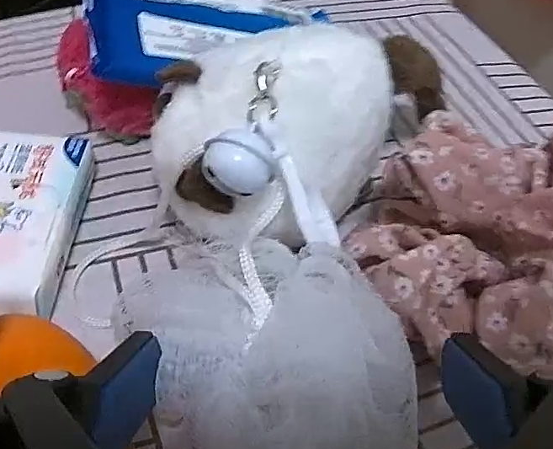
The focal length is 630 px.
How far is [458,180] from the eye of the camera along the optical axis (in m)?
0.179

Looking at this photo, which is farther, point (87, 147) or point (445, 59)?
point (445, 59)

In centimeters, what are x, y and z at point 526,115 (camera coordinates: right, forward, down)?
(12.1, 28.5, -5.2)

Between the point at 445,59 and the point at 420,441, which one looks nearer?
the point at 420,441

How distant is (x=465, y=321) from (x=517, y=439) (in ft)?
0.291

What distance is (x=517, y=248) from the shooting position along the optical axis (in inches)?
6.75

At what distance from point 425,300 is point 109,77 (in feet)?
0.446

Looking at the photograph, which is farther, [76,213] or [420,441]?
[76,213]

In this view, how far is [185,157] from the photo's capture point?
18.1 cm

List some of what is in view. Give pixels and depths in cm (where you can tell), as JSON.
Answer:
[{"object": "white mesh bath pouf", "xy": [289, 352]}, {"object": "white printed carton", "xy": [29, 209], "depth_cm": 20.2}, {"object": "cord", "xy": [255, 291]}]

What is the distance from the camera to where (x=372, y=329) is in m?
0.142

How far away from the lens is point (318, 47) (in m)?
0.192

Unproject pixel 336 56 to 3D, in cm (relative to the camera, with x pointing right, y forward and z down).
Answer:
(1.9, 19.2, -5.3)

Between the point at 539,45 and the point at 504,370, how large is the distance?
97.4 centimetres

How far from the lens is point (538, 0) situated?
0.914 m

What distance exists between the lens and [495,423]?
10.6 centimetres

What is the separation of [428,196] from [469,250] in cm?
2.0

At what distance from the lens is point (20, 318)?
156mm
